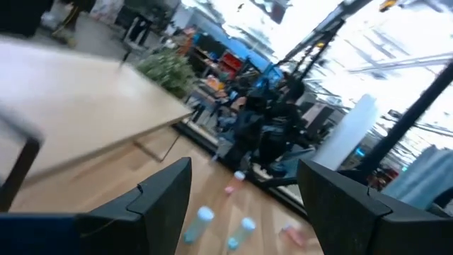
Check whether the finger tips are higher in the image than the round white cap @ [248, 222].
Yes.
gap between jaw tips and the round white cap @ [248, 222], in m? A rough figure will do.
I estimate 0.35 m.
